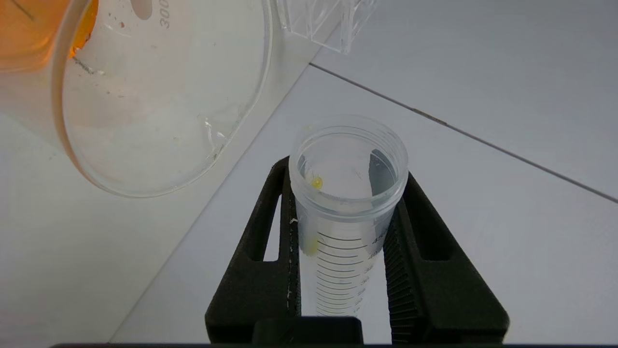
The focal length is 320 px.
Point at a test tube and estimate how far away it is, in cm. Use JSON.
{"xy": [344, 204], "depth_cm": 12.0}
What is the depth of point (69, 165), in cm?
18.7
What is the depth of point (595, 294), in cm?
31.4
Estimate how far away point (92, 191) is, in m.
0.21
